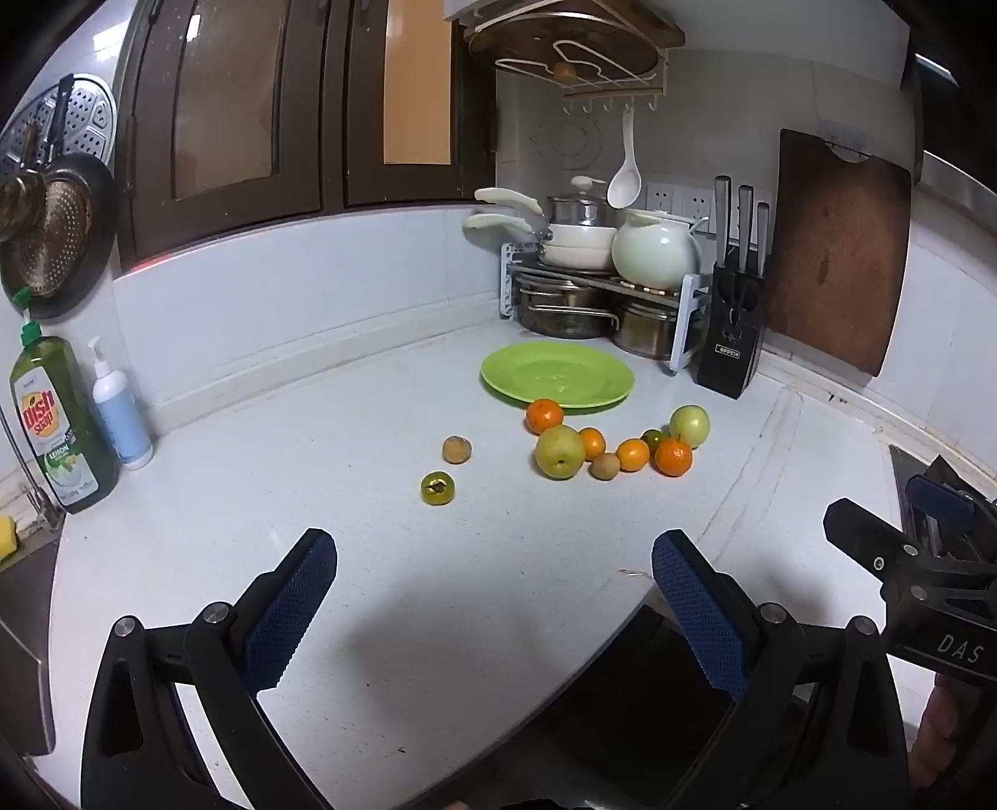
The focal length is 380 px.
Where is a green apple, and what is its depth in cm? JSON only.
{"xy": [559, 453], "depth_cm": 34.7}
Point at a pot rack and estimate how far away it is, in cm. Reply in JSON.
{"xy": [521, 257], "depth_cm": 75.2}
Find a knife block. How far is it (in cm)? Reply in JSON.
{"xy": [735, 333], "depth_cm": 48.6}
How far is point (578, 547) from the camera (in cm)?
29.3
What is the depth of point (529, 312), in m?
0.72
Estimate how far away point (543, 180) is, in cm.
70.9
